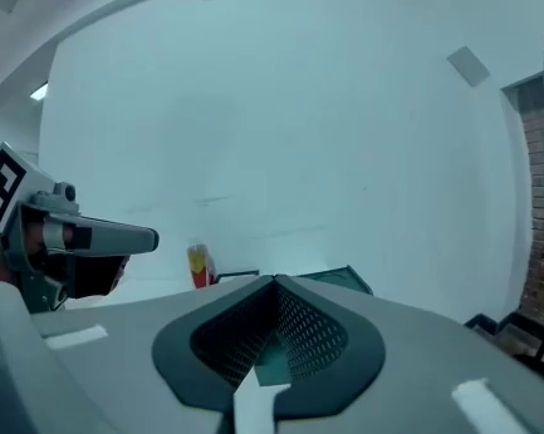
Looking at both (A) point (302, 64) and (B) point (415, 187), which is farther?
(B) point (415, 187)

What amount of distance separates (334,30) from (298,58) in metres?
0.240

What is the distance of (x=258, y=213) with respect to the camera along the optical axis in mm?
649

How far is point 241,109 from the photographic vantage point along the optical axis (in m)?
0.590

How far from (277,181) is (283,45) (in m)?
0.540

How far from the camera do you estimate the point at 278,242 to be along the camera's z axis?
66.8 cm

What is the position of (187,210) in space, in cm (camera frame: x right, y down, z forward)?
(-29.6, -1.9, 64.0)

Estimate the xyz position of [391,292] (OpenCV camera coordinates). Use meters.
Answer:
(0.502, 0.339, 0.719)

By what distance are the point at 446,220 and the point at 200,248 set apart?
3.357 ft

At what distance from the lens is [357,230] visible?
67.0 centimetres

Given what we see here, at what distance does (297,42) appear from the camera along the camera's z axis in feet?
1.797

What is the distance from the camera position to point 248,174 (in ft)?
2.057

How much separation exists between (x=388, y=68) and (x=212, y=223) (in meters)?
0.956

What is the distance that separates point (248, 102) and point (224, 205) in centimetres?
37.3

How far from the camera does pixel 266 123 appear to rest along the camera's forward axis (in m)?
0.600

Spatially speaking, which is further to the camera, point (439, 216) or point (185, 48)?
point (439, 216)

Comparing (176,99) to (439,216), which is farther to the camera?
(439,216)

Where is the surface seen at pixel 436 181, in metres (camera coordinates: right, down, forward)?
(0.712, -0.131, 0.651)

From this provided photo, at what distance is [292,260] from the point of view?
26.77 inches

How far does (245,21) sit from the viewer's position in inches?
20.65

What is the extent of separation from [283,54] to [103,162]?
836 millimetres
